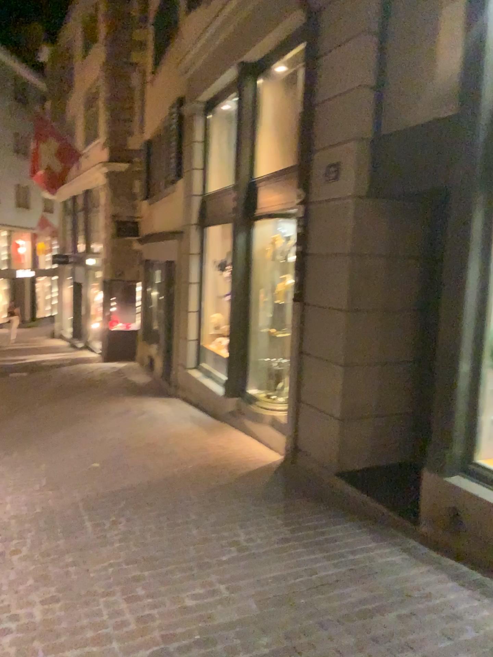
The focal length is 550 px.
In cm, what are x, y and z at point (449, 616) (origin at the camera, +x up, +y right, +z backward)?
(-148, 103, -275)

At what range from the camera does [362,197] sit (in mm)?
4566

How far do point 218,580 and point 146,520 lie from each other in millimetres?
977

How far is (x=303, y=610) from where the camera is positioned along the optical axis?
2.80 m

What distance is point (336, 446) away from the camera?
4.83 meters

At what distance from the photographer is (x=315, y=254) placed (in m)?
4.91

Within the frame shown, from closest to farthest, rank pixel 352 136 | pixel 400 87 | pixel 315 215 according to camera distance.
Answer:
pixel 400 87, pixel 352 136, pixel 315 215

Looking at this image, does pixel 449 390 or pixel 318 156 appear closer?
pixel 449 390

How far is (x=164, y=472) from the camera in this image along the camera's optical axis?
4.96 m

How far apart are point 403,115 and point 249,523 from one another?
3.28 meters

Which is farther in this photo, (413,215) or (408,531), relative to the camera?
(413,215)

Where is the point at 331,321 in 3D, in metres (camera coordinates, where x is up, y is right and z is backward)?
(0.00, 0.75, -4.79)

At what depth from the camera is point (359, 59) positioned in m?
4.43

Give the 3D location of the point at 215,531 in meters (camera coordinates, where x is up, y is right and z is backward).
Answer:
(-1.44, -0.20, -3.74)

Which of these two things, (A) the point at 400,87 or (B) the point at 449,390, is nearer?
(B) the point at 449,390

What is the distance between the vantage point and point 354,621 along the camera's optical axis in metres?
2.71

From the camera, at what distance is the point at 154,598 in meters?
2.91

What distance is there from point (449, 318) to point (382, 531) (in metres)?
1.54

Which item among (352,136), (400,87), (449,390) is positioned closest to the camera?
(449,390)

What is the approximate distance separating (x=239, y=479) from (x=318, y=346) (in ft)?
4.53

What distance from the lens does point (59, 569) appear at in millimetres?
3195

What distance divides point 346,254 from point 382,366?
1.10 m

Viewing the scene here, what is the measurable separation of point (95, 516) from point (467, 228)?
3.27 metres
